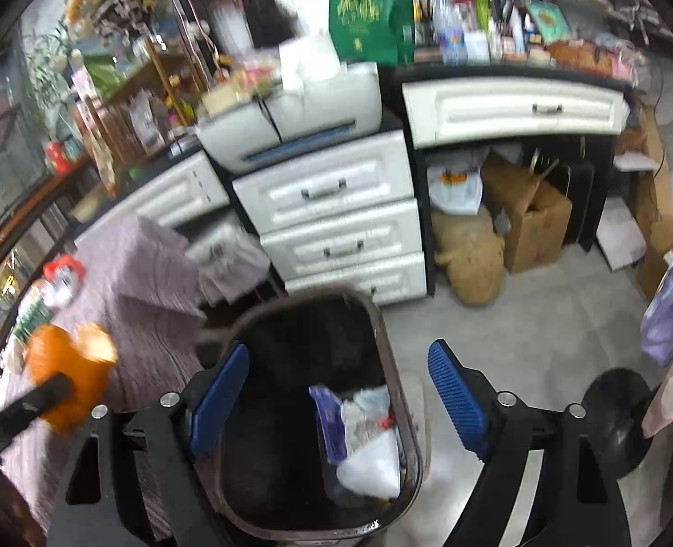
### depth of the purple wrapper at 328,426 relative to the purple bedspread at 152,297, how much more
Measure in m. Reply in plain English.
Along the optical axis, the purple wrapper at 328,426 is offset behind the purple bedspread at 152,297 by 0.173 meters.

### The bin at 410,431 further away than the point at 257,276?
No

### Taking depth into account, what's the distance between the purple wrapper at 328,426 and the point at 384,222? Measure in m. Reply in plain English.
The vector from the purple wrapper at 328,426 to the point at 384,222 has a length of 0.500 meters.

